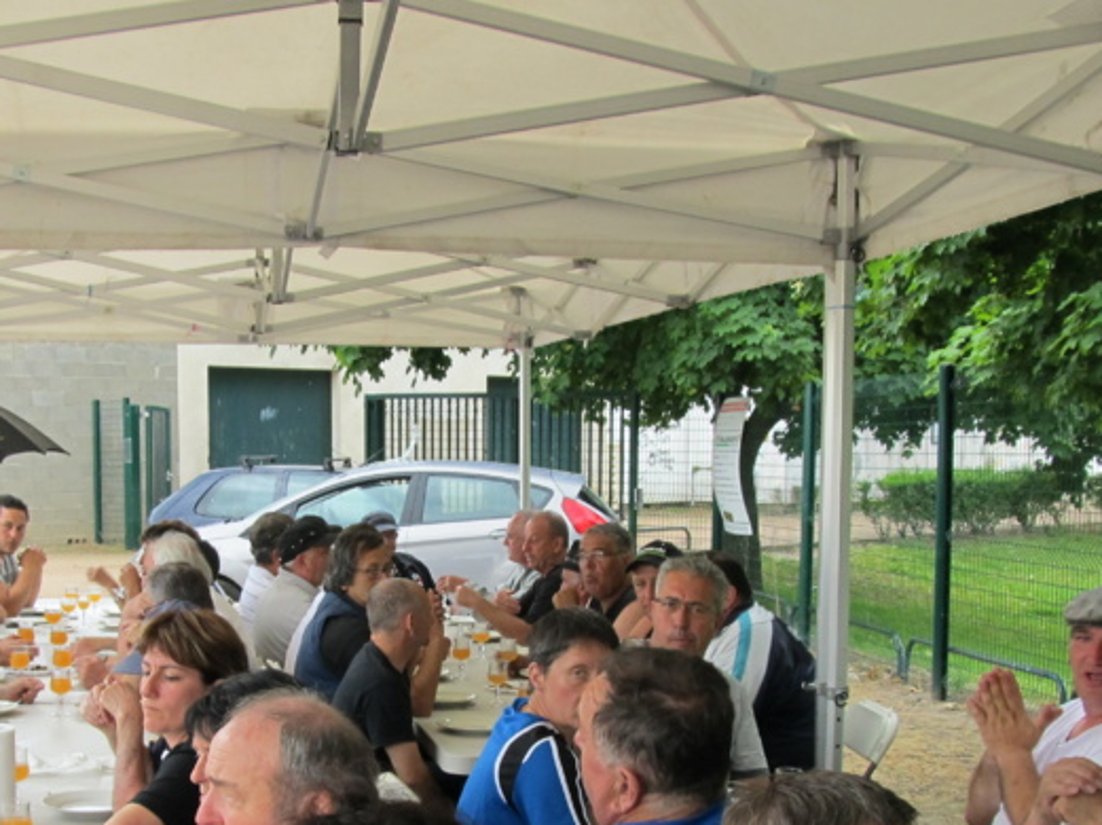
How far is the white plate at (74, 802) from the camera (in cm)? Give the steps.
Edges: (44, 805), (111, 799)
Actual size ~ 18.8 cm
Size in pixels = sqrt((111 - 44)**2 + (805 - 799)**2) = 67 px
Focal length ~ 1500 px
Distance = focal length * actual size / size in pixels = 1500 * 18.8 / 67 = 420.9 cm
